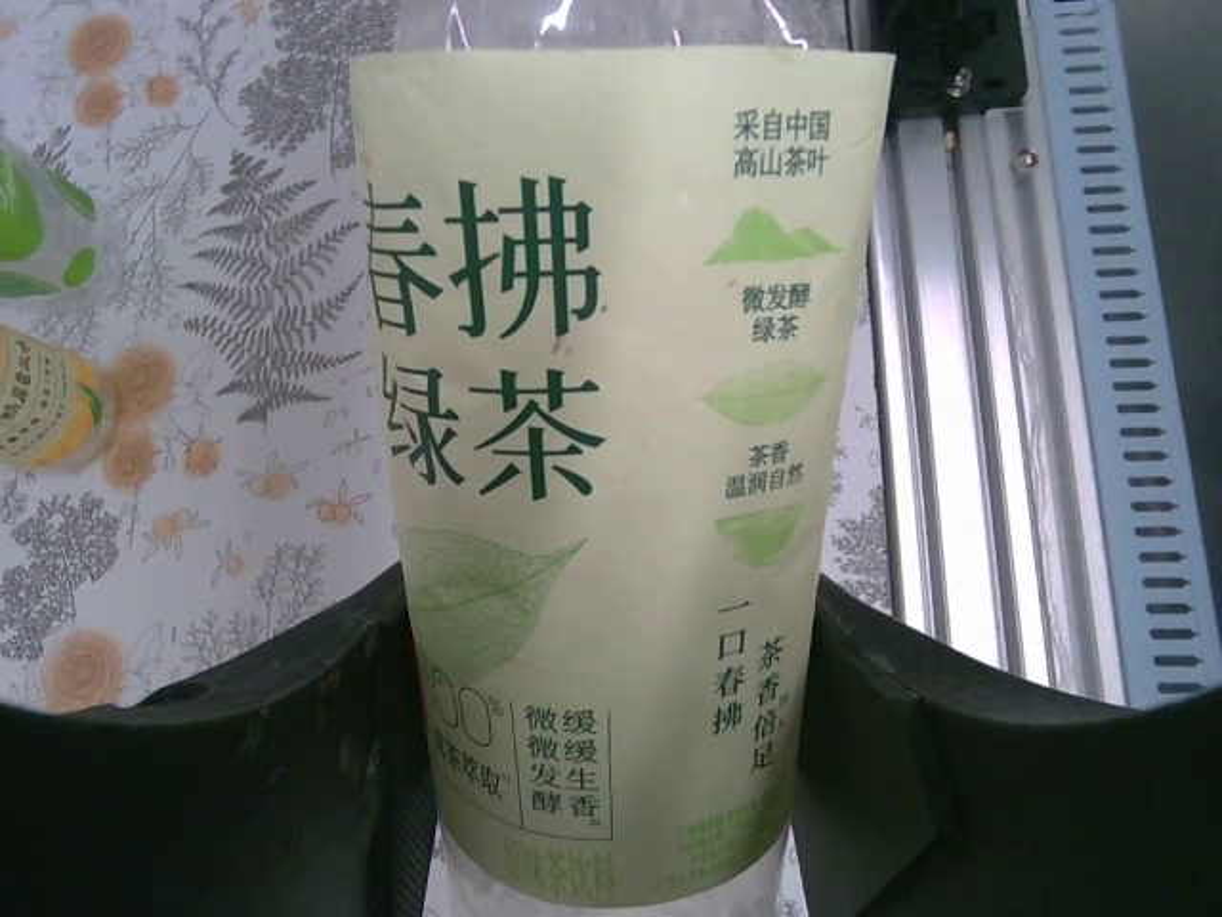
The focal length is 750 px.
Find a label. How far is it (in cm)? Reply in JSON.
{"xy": [617, 266], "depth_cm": 6.8}
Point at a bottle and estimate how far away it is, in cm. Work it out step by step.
Location: (58, 400)
Opposite edges: (57, 346), (57, 470)
Size in pixels = 470 − 346 = 124 px
True size ≈ 6.2 cm
Distance from the camera = focal length × true size / size in pixels = 750 × 6.2 / 124 = 37.5 cm
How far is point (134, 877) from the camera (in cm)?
4.9
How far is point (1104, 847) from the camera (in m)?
0.047
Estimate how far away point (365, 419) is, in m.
0.370
